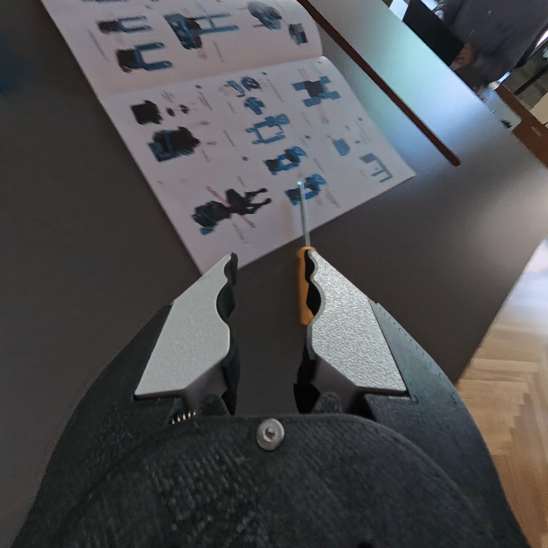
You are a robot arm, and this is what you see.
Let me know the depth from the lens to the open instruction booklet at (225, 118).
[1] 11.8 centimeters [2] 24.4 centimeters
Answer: [2]
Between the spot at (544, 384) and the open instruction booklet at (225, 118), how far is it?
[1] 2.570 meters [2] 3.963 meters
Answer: [1]
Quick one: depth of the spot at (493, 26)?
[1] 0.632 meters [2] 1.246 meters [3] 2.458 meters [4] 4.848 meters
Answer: [2]
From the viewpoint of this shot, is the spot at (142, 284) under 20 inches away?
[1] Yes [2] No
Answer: [1]
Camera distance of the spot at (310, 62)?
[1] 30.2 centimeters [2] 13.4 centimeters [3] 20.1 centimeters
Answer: [1]
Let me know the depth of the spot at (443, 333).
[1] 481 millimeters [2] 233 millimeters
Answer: [2]
